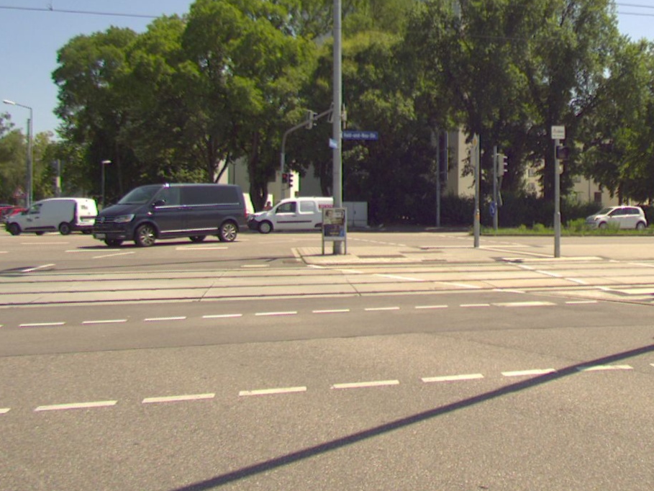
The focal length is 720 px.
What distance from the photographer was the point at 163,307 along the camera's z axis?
11.1 metres

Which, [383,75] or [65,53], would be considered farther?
[65,53]

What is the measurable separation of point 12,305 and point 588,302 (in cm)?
874

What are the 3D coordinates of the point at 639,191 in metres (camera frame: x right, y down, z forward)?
(25.88, -4.17, 56.38)

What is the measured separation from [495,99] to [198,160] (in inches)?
1477

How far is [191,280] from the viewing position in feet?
50.5

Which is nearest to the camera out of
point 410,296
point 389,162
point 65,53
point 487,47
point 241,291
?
point 410,296

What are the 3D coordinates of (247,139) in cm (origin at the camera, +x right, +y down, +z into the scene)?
(-557, -749, 5353)

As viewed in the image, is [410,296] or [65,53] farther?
[65,53]

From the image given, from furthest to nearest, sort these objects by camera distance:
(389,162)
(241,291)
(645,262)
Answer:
(389,162)
(645,262)
(241,291)

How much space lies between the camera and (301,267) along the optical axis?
18134 mm

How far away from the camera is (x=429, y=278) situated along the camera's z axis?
49.0 feet

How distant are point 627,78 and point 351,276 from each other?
32647mm

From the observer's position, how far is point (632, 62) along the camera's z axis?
4021 cm

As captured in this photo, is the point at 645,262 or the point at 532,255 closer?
the point at 645,262

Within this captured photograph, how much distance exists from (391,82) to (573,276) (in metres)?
26.6

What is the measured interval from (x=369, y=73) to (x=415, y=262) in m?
23.1

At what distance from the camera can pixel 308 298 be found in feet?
39.0

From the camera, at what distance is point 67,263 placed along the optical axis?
1979 cm

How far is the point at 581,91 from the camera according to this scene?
3977 cm

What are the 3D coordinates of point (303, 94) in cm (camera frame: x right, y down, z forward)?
(-129, -863, 4271)

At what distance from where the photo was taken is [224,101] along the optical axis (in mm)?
52928

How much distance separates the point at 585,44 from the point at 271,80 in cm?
2346
